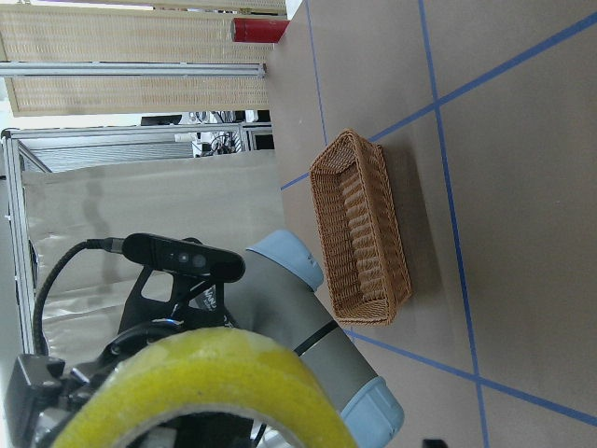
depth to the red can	120 cm.
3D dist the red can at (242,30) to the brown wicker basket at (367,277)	79 cm.
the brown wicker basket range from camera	85 cm.
